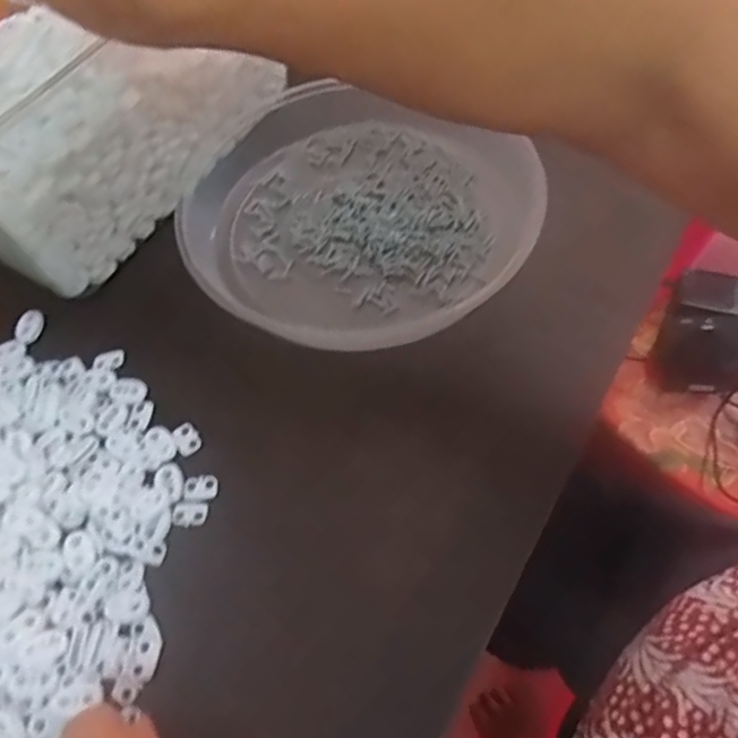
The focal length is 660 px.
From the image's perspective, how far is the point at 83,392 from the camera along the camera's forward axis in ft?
1.31

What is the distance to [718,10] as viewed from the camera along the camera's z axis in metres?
0.23

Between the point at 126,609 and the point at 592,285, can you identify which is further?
the point at 592,285

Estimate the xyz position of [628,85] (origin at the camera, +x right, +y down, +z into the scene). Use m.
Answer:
(0.095, -0.103, 0.240)

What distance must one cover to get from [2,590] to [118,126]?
0.881ft

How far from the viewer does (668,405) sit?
0.72 meters

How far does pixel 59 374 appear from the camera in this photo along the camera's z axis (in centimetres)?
41.1

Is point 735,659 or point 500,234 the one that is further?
point 500,234

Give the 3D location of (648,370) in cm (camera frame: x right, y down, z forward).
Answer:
(31.0, 0.2, 73.1)

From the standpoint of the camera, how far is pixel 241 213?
472 millimetres

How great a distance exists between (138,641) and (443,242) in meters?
0.30

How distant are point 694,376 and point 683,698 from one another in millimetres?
448

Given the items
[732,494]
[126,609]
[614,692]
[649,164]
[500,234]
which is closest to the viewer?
[649,164]

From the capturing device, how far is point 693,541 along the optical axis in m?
0.51

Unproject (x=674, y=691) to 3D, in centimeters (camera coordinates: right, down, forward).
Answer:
(16.0, 16.9, 34.6)

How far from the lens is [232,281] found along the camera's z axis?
0.43m

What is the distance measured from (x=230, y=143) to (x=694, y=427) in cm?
53.9

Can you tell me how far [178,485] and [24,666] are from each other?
11.0 cm

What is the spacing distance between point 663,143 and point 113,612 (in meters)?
0.33

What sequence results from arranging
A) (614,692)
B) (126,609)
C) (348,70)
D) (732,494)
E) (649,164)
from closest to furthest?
(649,164)
(348,70)
(126,609)
(614,692)
(732,494)

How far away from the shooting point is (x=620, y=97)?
245 mm

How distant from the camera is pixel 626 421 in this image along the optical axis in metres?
0.71

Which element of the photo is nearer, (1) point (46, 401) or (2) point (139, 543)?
(2) point (139, 543)
